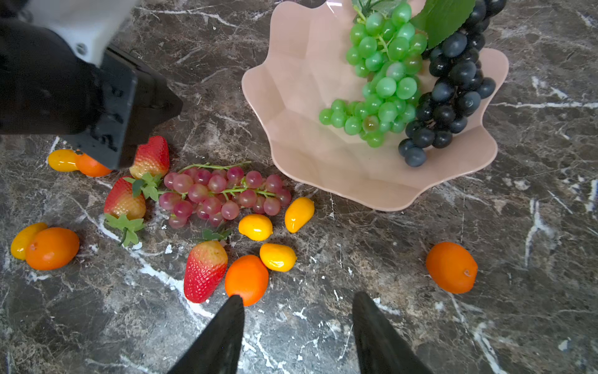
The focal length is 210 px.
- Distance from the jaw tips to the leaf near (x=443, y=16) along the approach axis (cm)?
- About 16.5 cm.
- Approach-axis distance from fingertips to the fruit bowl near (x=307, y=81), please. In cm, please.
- Something like 22.9 cm.
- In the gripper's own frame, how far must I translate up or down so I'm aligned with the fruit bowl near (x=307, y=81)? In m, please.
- Go 0.078 m up.
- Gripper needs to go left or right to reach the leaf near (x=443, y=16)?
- Pretty sure it's right.
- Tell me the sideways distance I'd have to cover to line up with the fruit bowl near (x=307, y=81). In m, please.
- Best guess: 0.015 m to the right.
